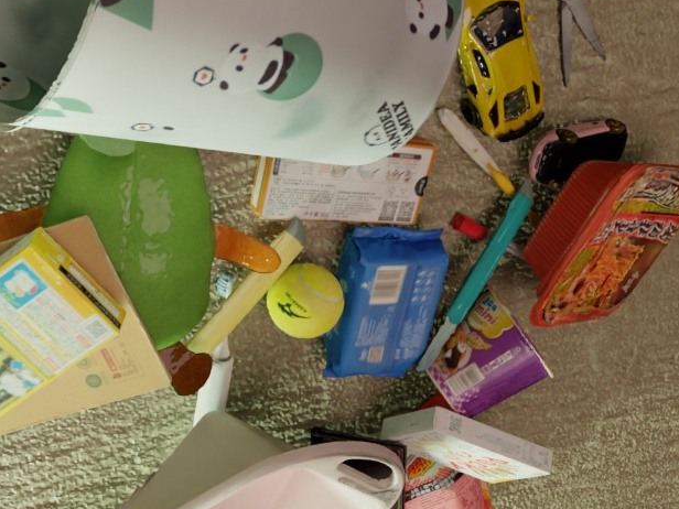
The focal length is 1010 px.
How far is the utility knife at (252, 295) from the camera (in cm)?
83.8
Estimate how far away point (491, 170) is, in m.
0.925
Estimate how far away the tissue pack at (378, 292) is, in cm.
91.8
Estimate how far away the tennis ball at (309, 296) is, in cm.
86.8
